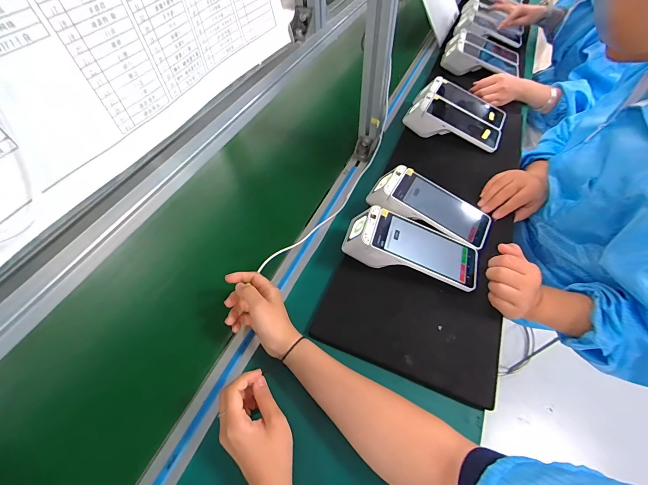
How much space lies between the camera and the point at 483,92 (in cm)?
76.3

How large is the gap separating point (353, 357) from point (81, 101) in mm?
384

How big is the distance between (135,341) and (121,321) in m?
0.053

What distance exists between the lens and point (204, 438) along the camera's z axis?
1.217 ft

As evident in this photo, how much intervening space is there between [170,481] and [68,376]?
1.028ft

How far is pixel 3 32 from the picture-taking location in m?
0.133

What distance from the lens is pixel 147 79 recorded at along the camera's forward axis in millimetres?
195

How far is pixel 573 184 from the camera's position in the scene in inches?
19.56

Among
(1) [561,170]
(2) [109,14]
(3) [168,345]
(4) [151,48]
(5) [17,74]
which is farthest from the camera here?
(3) [168,345]

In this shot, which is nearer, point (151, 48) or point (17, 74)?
point (17, 74)

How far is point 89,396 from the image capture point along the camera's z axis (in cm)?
54.6

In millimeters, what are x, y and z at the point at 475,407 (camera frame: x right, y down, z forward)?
(183, 199, 373)

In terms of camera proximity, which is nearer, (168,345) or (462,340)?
(462,340)

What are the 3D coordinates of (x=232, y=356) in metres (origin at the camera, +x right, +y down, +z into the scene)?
(-0.128, 0.159, 0.431)

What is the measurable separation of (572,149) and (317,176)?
53.5cm

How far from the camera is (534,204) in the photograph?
0.545m

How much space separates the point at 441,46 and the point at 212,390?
1.132 m

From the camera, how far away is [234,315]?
1.392 feet

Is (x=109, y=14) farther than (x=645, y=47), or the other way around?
(x=645, y=47)

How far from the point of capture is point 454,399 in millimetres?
380

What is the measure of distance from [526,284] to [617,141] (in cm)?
25.7

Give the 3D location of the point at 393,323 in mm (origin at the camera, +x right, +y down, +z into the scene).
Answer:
(98, 116, 441)

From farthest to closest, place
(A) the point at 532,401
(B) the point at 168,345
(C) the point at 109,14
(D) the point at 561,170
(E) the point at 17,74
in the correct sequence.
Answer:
(A) the point at 532,401 > (B) the point at 168,345 > (D) the point at 561,170 > (C) the point at 109,14 > (E) the point at 17,74
